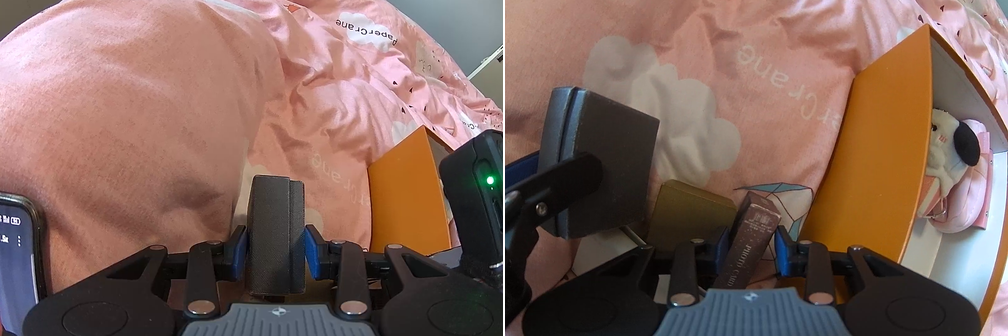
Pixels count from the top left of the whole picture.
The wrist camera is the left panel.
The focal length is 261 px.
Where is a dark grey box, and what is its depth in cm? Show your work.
Position in the image: (275, 236)
Edge pixels: (275, 176), (275, 296)
Apparent size = 296 − 176 = 120 px
True size ≈ 7.0 cm
Depth = focal length × true size / apparent size = 261 × 7.0 / 120 = 15.2 cm
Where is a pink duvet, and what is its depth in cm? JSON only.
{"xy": [329, 83], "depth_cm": 37.5}
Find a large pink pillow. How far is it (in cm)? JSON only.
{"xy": [121, 111], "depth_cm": 9.2}
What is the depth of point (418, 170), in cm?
27.5
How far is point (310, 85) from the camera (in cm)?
35.0
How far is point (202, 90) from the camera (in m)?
0.148
